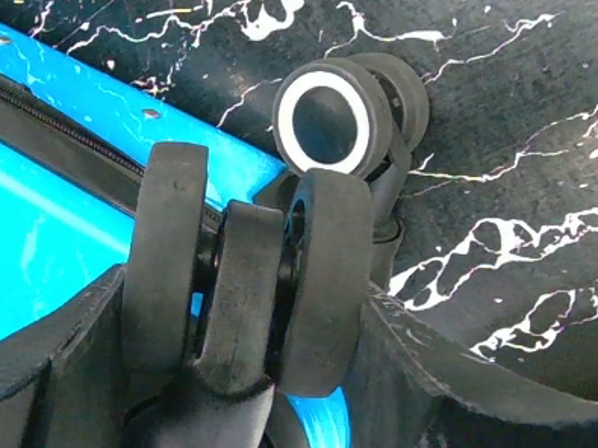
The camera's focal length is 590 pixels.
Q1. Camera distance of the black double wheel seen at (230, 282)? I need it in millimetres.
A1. Approx. 122 mm.

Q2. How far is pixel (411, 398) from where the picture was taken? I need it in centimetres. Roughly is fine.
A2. Approx. 9 cm.

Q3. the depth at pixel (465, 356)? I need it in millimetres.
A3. Approx. 95 mm.

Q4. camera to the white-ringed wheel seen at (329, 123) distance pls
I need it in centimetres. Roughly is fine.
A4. Approx. 24 cm.

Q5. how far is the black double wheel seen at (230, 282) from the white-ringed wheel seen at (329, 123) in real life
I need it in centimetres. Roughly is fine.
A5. Approx. 13 cm.

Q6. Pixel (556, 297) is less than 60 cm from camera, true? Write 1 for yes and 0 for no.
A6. 1

